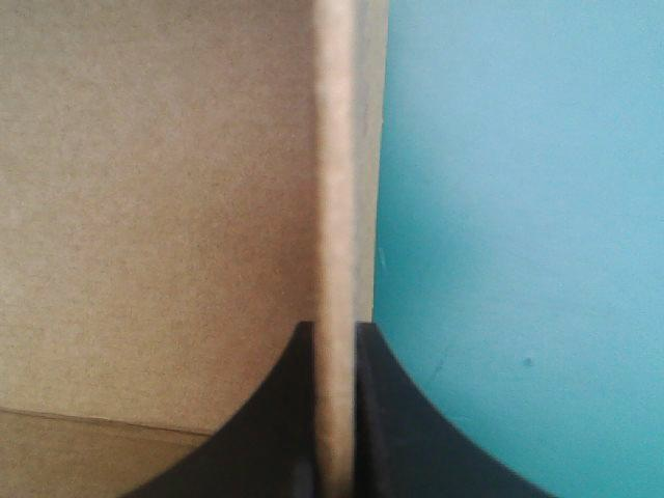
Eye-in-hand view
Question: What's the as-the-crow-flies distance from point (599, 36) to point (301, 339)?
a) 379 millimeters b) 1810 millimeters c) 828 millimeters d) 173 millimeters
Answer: d

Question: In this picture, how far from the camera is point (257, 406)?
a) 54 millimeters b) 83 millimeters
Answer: b

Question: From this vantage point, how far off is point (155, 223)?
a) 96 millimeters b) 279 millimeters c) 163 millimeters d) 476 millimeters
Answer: c

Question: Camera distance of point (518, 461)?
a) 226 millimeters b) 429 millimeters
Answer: a

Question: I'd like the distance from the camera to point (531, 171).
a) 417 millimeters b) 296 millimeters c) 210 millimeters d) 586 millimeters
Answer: c

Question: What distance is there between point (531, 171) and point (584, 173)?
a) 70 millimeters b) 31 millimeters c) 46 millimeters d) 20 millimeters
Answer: d

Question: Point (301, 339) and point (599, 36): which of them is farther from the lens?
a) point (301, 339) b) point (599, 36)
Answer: b

